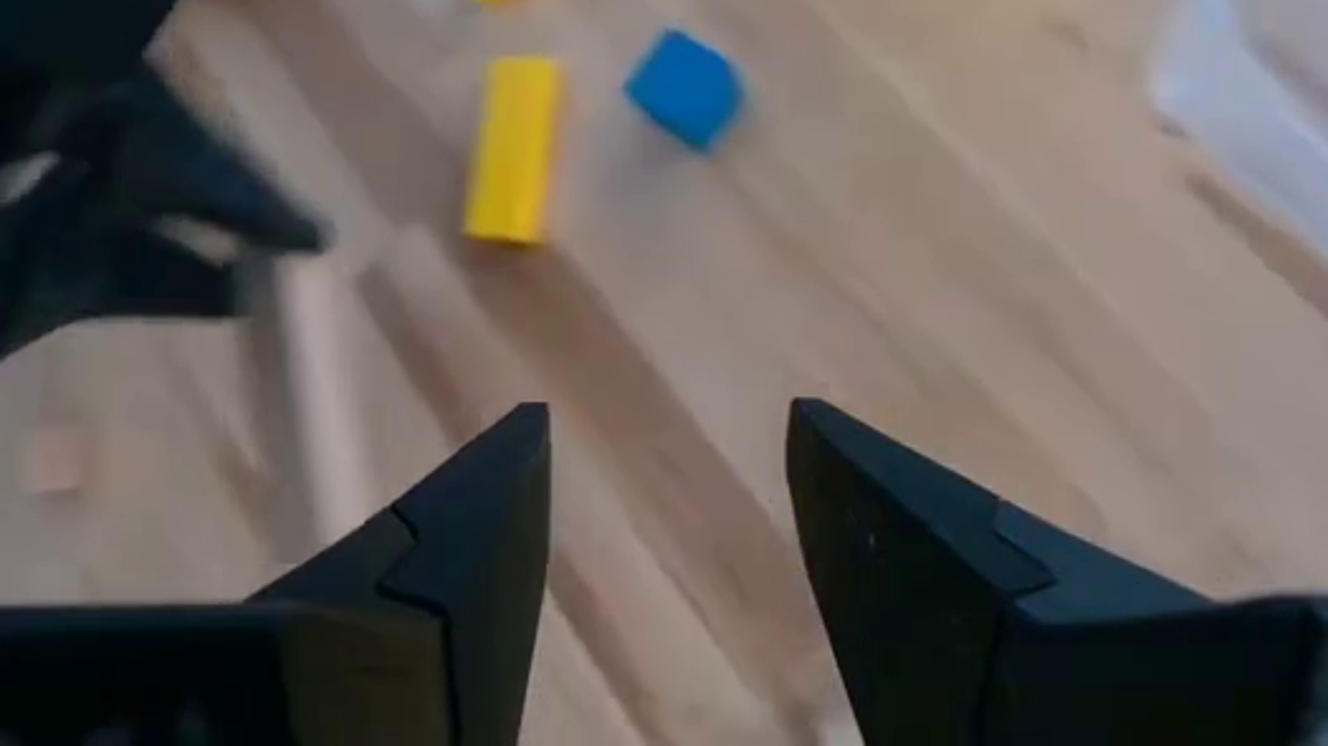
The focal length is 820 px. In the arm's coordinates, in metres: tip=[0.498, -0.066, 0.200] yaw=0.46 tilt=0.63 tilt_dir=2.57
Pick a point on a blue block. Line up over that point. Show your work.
Blue block: at (684, 89)
Where the gripper would land: (828, 434)
Offset right in the picture: about -0.042 m
Offset up in the picture: about 0.124 m
Picture right, in the arm's axes = (cos(yaw), sin(yaw)) = (cos(0.46), sin(0.46)) = (0.896, 0.444)
Picture up, in the arm's axes = (-sin(yaw), cos(yaw)) = (-0.444, 0.896)
Move = offset right * picture right + offset up * picture up = -0.042 * (0.896, 0.444) + 0.124 * (-0.444, 0.896) = (-0.093, 0.092) m
Target = tip + move = (0.498, -0.066) + (-0.093, 0.092) = (0.405, 0.026) m
Distance to move = sqrt((-0.093)^2 + 0.092^2) = 0.131 m
Lined up to begin with (within 0.02 m)? 0.131 >= 0.02, so no
